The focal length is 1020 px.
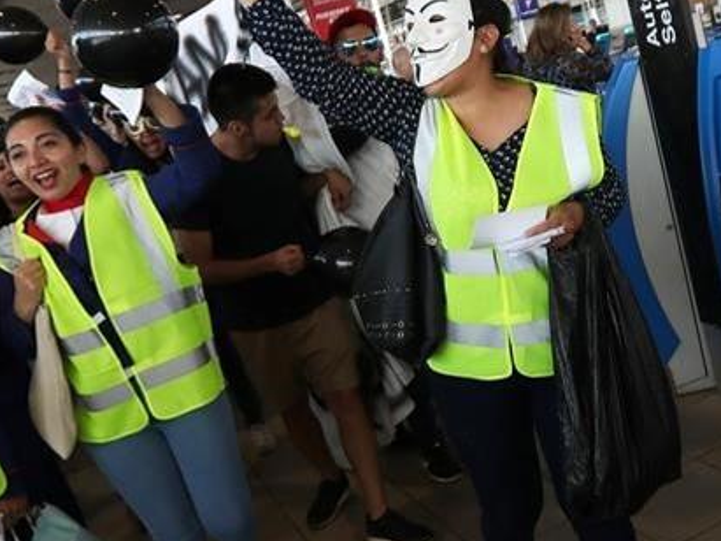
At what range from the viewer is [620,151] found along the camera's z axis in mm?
4004

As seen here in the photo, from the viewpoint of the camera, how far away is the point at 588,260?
208cm

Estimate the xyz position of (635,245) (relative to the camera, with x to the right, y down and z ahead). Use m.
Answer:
(1.14, -0.11, 4.09)

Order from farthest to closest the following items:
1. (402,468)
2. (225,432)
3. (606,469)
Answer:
(402,468), (225,432), (606,469)

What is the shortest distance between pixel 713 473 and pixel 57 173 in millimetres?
2314

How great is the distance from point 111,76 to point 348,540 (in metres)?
2.02

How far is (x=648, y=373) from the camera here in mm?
2121

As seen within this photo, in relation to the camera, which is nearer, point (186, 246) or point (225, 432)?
point (225, 432)

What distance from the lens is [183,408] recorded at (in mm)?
2696

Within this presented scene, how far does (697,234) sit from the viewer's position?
3.80 meters

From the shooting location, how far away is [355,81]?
2.19 m

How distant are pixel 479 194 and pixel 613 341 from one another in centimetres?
42

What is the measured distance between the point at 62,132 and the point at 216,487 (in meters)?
0.98

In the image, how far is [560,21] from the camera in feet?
15.4

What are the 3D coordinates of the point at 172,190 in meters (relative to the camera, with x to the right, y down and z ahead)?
(-0.43, -0.19, 2.59)

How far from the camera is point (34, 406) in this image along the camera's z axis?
8.98 feet

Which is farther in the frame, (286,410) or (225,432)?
(286,410)

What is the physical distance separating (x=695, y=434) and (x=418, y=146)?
2.19 m

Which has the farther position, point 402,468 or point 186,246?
point 402,468

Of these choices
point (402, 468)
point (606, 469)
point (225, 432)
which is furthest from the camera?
point (402, 468)

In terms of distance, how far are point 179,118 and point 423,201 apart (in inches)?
27.9

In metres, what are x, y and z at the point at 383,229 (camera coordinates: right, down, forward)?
(0.06, -0.09, 2.28)

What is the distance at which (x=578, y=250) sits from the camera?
209 cm
